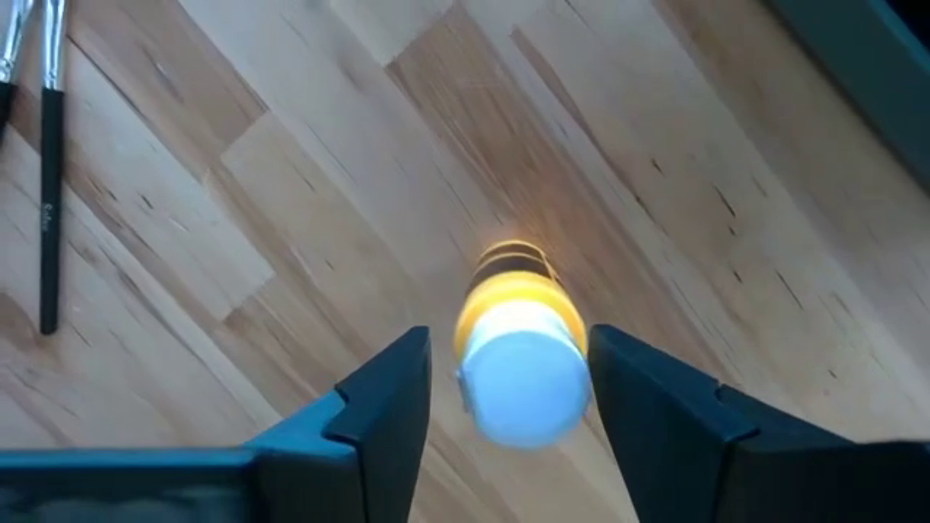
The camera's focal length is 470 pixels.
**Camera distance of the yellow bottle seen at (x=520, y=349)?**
about 9.1 centimetres

